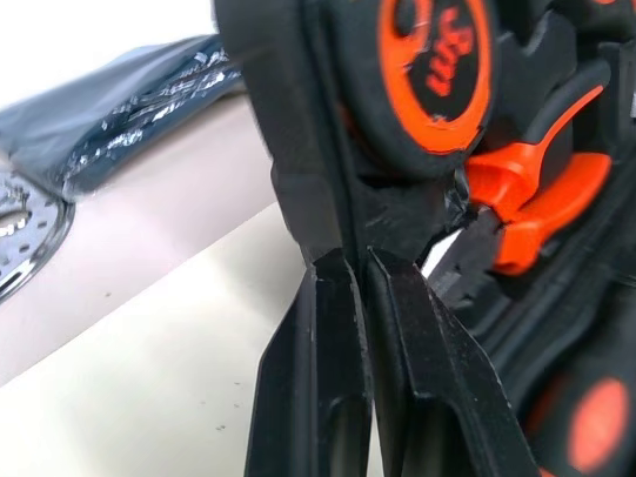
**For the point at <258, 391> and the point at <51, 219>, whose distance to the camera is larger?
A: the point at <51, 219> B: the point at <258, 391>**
A

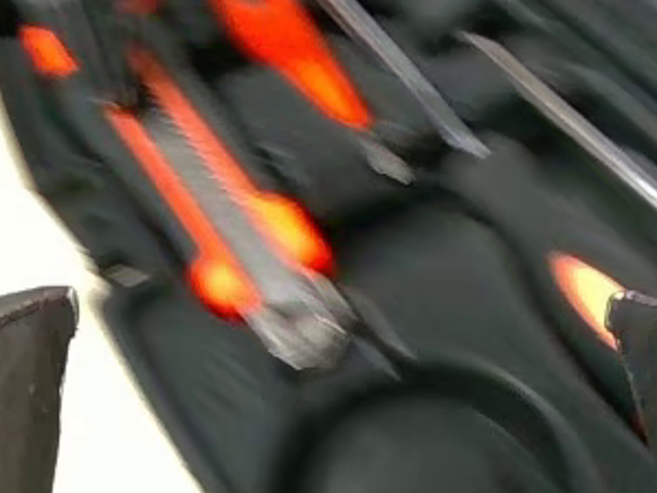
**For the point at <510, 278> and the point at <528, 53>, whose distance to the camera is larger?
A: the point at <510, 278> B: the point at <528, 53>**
B

